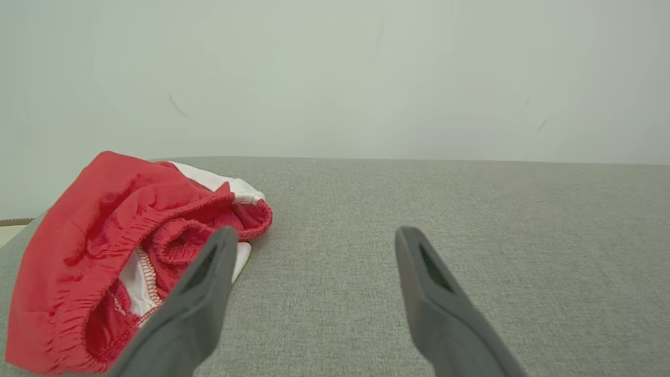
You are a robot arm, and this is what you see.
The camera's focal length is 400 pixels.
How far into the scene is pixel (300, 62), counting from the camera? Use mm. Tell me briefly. Pixel (300, 62) appears at a camera distance of 579 millimeters.
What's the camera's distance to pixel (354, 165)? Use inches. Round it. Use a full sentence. In this image, the depth of pixel (354, 165) is roughly 17 inches.
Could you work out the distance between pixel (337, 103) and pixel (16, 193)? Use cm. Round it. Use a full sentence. Measured point to point, pixel (337, 103) and pixel (16, 193) are 58 centimeters apart.
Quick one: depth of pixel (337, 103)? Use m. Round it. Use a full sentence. From where the picture was taken, pixel (337, 103) is about 0.60 meters away.
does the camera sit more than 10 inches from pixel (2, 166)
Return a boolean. True
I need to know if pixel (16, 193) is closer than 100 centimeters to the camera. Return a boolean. True
